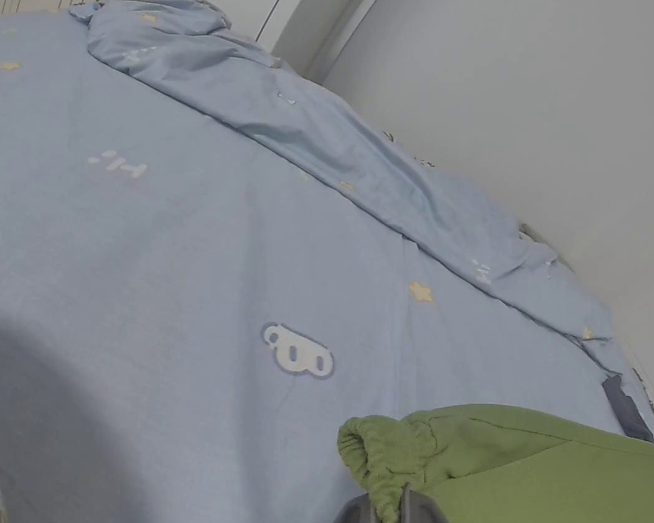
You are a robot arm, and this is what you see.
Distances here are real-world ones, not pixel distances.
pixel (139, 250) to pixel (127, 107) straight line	24.3cm.
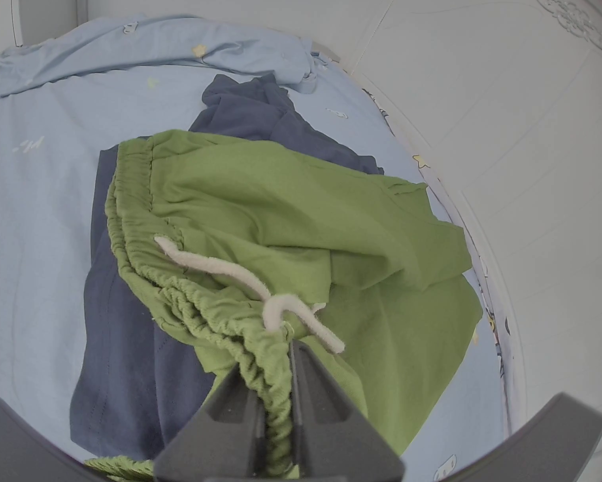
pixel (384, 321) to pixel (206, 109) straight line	30.0cm.
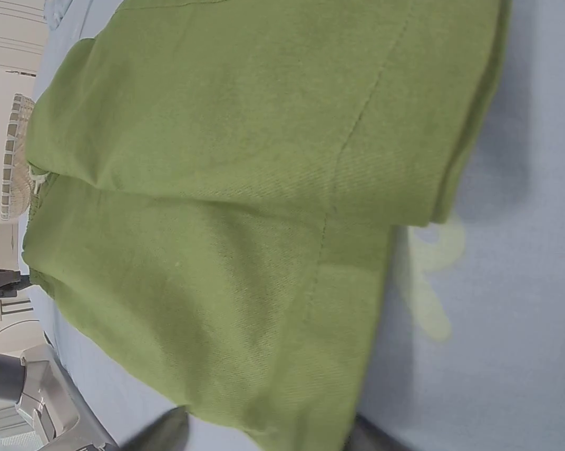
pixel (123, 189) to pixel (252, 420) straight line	14.4cm.
